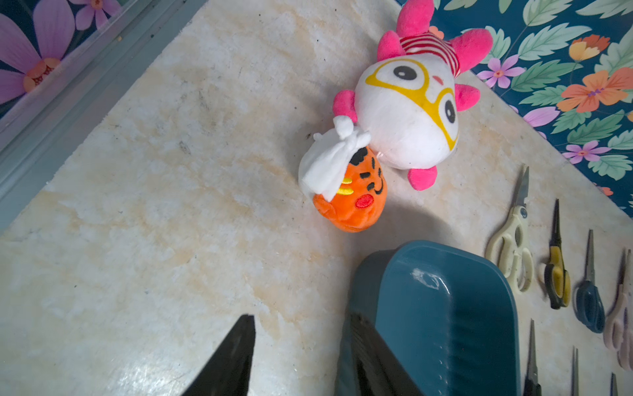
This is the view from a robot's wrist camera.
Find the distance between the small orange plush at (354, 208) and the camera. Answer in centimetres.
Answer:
The camera is 19.4 centimetres from the small orange plush at (354, 208).
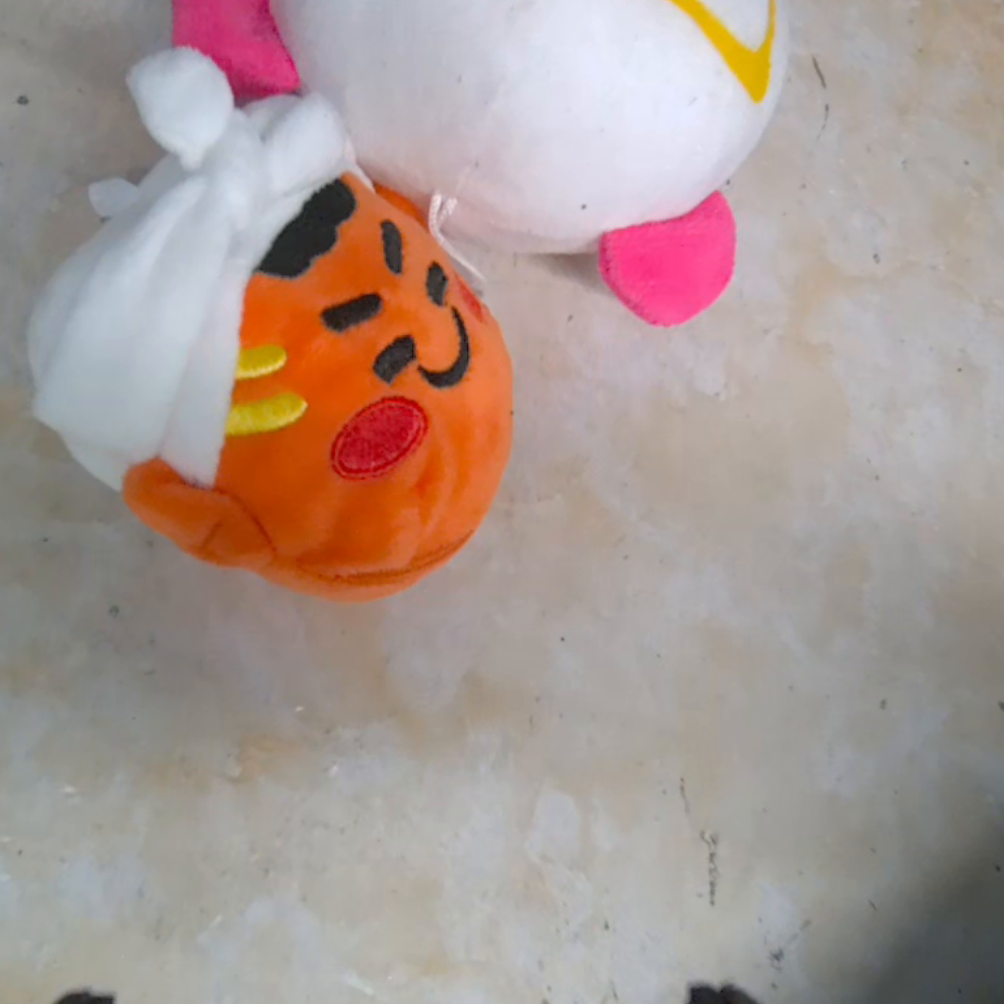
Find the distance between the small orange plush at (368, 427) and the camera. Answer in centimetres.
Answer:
The camera is 15.8 centimetres from the small orange plush at (368, 427).
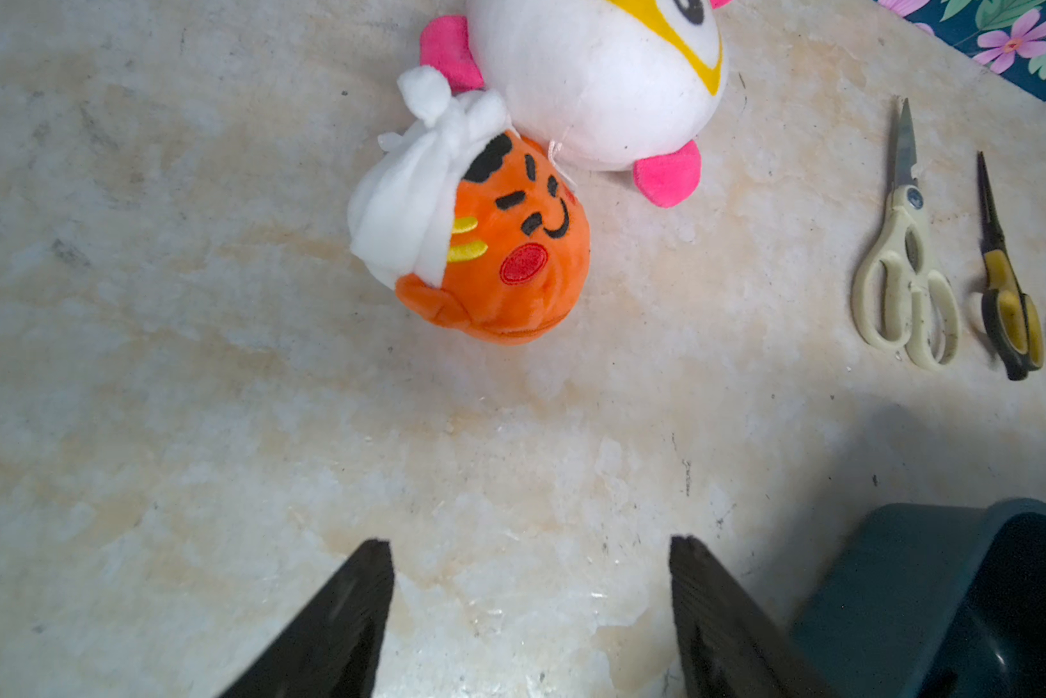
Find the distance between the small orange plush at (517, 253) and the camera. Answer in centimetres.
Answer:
The camera is 15.4 centimetres from the small orange plush at (517, 253).
